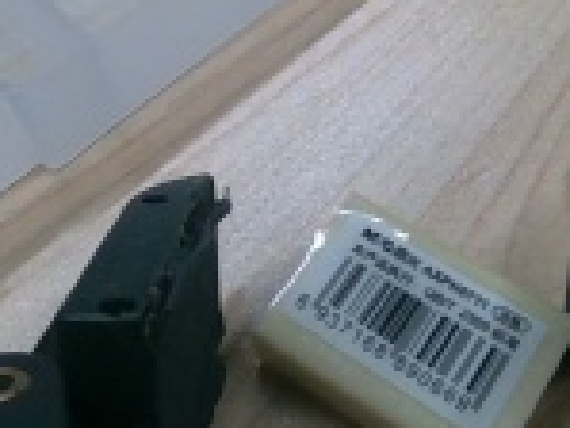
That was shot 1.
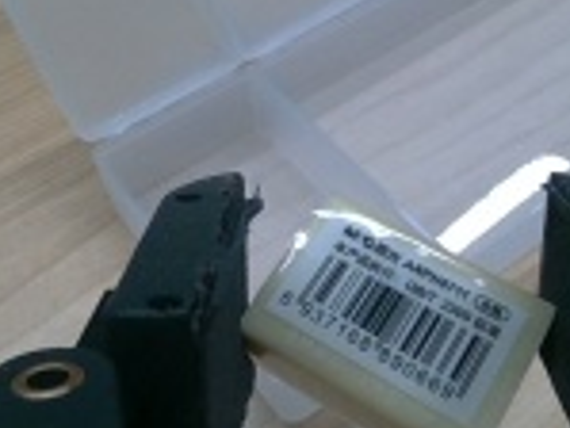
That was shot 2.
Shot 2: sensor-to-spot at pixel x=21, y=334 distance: 178 millimetres
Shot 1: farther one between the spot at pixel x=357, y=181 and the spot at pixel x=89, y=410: the spot at pixel x=357, y=181
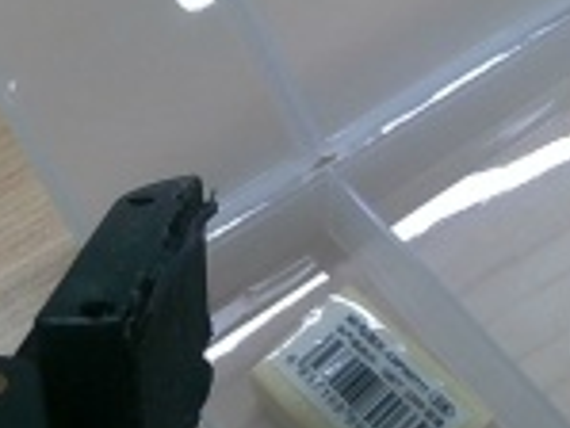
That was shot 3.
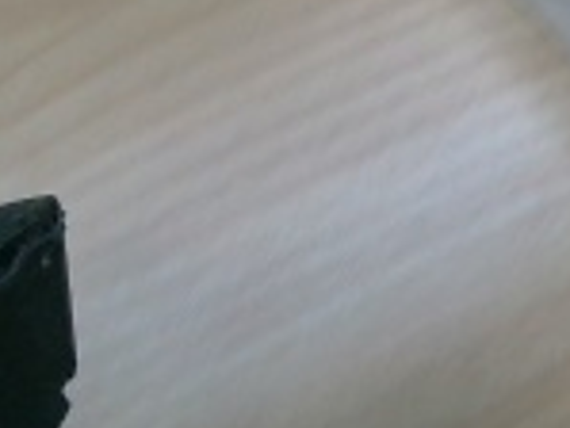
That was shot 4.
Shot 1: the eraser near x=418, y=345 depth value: 101 millimetres
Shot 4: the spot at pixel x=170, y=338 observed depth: 132 millimetres
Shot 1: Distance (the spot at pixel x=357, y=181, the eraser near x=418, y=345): 30 millimetres
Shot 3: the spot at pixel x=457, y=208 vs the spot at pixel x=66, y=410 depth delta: 90 millimetres
